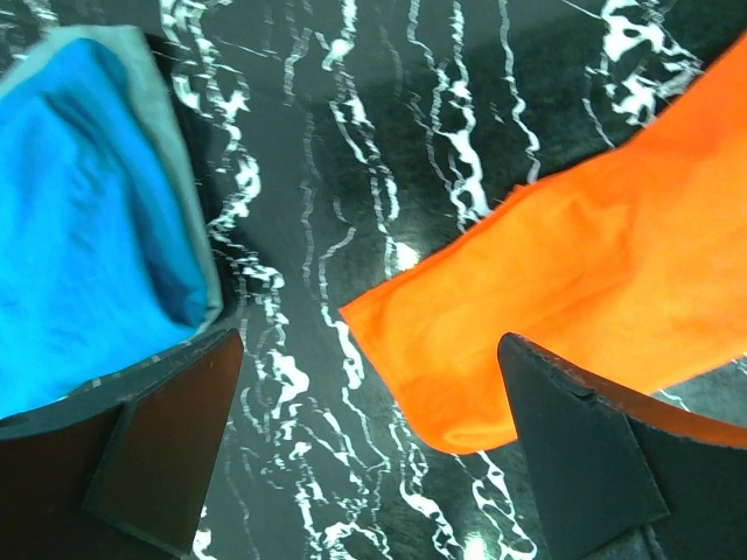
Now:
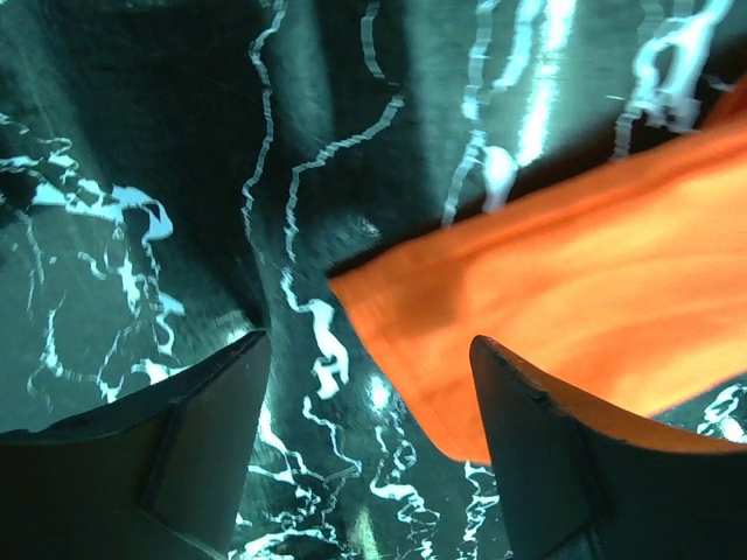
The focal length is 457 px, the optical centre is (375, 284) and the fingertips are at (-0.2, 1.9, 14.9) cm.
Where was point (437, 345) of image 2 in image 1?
[395, 348]
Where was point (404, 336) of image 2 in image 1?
[377, 342]
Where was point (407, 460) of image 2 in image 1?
[422, 467]
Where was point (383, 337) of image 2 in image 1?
[368, 343]
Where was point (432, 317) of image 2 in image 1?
[386, 328]
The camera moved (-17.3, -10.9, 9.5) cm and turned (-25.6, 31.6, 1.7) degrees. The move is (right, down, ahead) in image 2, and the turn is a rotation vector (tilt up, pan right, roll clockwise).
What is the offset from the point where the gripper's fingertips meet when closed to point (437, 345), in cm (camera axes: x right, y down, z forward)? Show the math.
In image 1: (395, 348)
Lens distortion: small
Without the rotation = (395, 348) rotated by (25.6, -31.6, -1.7) degrees = (109, 130)
Parallax in x = 109 - 437 = -328 px
Pixels from centre = 109 - 375 = -266 px
Depth = (focal length × move right - pixels from centre × move ahead) / parallax = (457 × (-17.3) - (-266) × 9.5) / (-328) = (-7906.1 - (-2527)) / (-328) = -5379.1 / (-328) = 16.4 cm
Right of the camera = (x - centre x) × depth / focal length = (437 - 375) × 16.4 / 457 = 2.2 cm
Down from the camera = (y - centre y) × depth / focal length = (345 - 284) × 16.4 / 457 = 2.2 cm
Offset = (right, down, depth) - fingertips = (2.2, 2.2, 16.4) - (-0.2, 1.9, 14.9) = (2.4, 0.3, 1.5) cm
Would the fingertips close on that exact spot? maybe
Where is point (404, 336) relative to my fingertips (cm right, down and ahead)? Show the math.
In image 1: (377, 342)
Lens distortion: small
Without the rotation = (377, 342) rotated by (25.6, -31.6, -1.7) degrees = (83, 122)
Parallax in x = 83 - 404 = -321 px
Pixels from centre = 83 - 375 = -292 px
Depth = (focal length × move right - pixels from centre × move ahead) / parallax = (457 × (-17.3) - (-292) × 9.5) / (-321) = (-7906.1 - (-2774)) / (-321) = -5132.1 / (-321) = 16.0 cm
Right of the camera = (x - centre x) × depth / focal length = (404 - 375) × 16.0 / 457 = 1.0 cm
Down from the camera = (y - centre y) × depth / focal length = (336 - 284) × 16.0 / 457 = 1.8 cm
Offset = (right, down, depth) - fingertips = (1.0, 1.8, 16.0) - (-0.2, 1.9, 14.9) = (1.2, -0.1, 1.1) cm
Would the fingertips close on that exact spot? maybe
